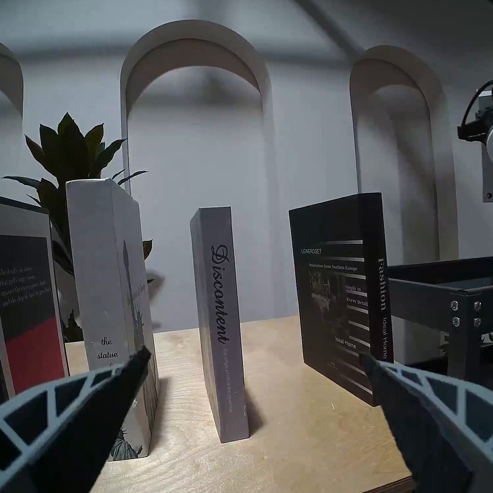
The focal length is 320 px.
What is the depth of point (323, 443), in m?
0.309
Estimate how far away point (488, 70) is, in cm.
211.2
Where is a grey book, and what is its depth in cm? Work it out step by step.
Position in the image: (214, 263)
Opposite edges: (209, 207), (228, 441)
Apparent size = sqrt((228 - 209)**2 + (441 - 207)**2) = 235 px
True size ~ 23.8 cm
Depth = focal length * true size / apparent size = 320 * 23.8 / 235 = 32.4 cm
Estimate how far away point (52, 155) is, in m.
1.146
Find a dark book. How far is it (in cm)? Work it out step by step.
Position in the image: (336, 235)
Opposite edges: (334, 199), (350, 392)
Apparent size = sqrt((350 - 334)**2 + (392 - 199)**2) = 194 px
True size ~ 24.6 cm
Depth = focal length * true size / apparent size = 320 * 24.6 / 194 = 40.6 cm
